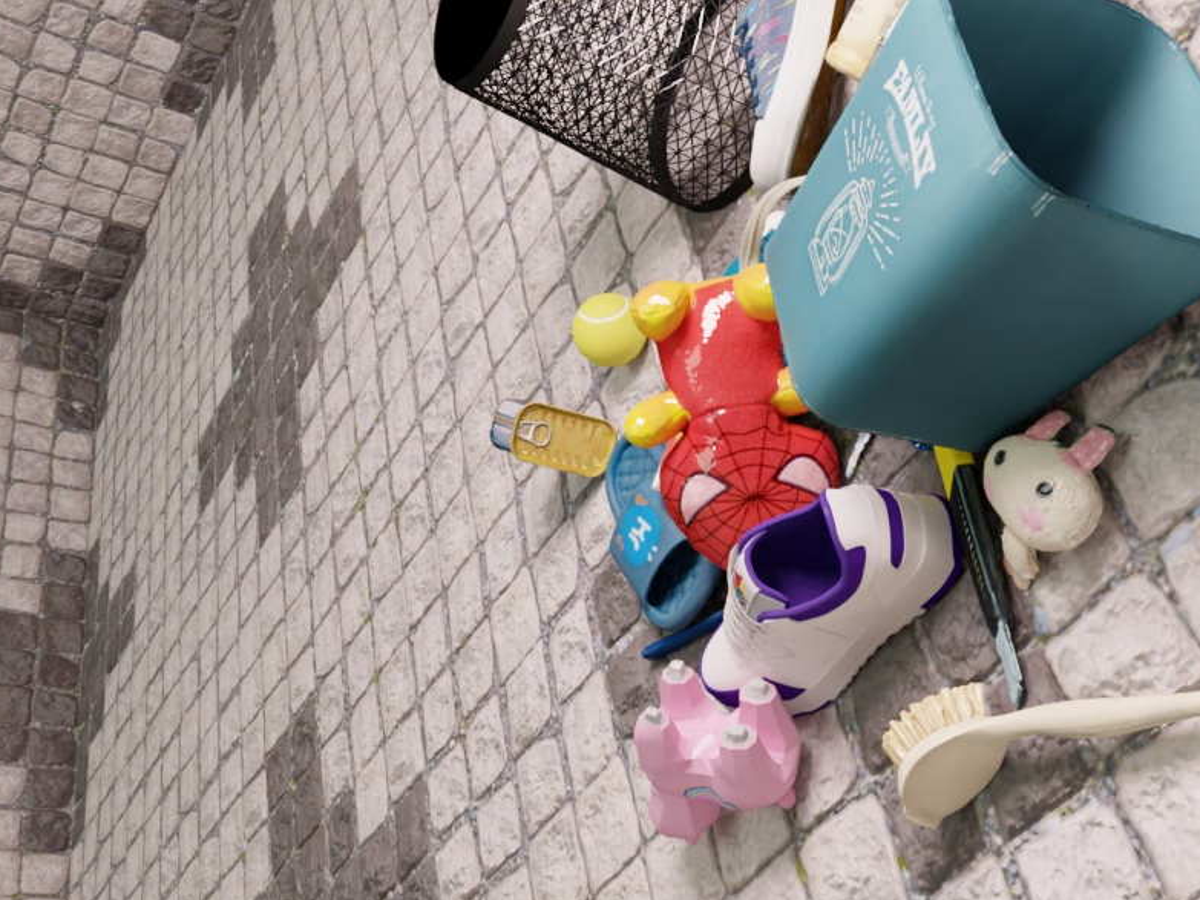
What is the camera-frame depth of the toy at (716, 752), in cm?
95.9
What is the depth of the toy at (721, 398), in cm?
97.7
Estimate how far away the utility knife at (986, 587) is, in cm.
84.9
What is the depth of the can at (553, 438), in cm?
124.8
